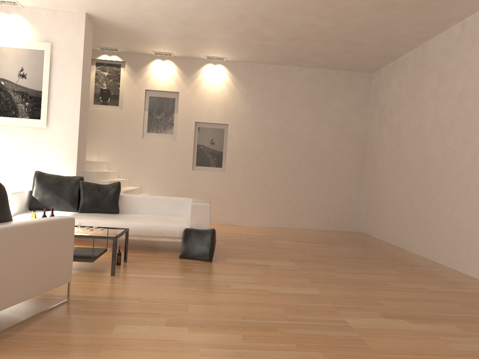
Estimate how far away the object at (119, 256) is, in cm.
505.6
